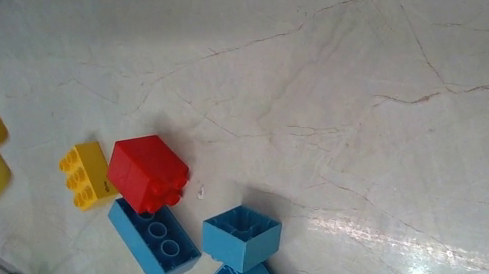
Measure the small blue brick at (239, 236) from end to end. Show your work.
True span ~ 4.2 cm
Endpoints: (206, 220), (272, 253)
Span in the image = sqrt((272 - 206)**2 + (253 - 220)**2) = 74 px
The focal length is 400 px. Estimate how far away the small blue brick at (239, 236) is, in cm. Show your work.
Depth = focal length * true span / span in the image = 400 * 4.2 / 74 = 22.7 cm
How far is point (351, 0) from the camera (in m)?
0.18
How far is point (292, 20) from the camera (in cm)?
20.1
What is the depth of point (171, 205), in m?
0.27
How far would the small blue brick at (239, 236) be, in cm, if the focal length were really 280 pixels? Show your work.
Depth = focal length * true span / span in the image = 280 * 4.2 / 74 = 15.9 cm
